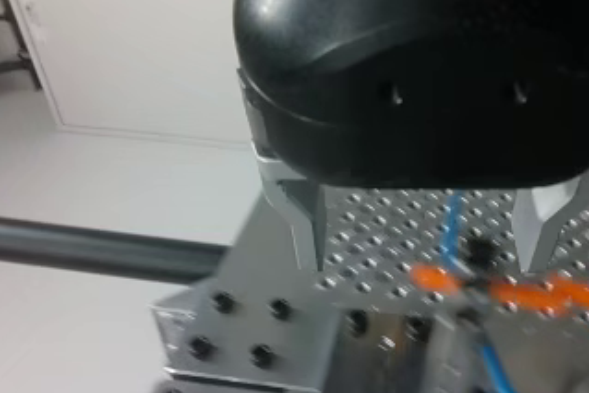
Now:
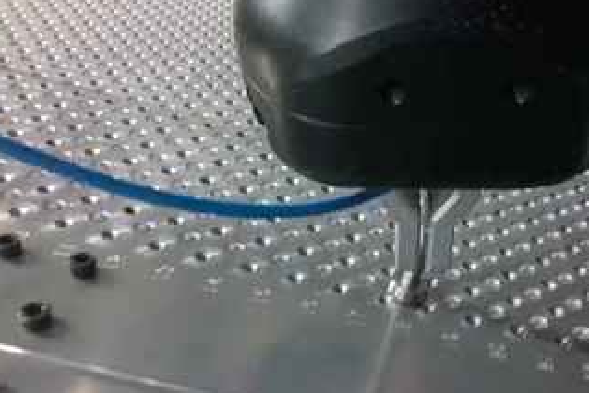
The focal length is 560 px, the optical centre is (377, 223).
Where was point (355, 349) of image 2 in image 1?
out of view
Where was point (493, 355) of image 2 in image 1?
out of view
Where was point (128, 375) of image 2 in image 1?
out of view
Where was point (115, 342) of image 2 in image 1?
out of view
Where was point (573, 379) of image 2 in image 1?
out of view
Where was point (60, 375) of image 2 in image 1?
out of view
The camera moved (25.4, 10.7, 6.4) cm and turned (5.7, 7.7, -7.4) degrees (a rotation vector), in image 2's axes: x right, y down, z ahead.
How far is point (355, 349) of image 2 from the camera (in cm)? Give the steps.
Match in image 1: out of view, so can't triangulate
Estimated depth ≈ 21.7 cm
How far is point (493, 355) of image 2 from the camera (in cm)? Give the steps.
Match in image 1: out of view, so can't triangulate
Estimated depth ≈ 23.1 cm
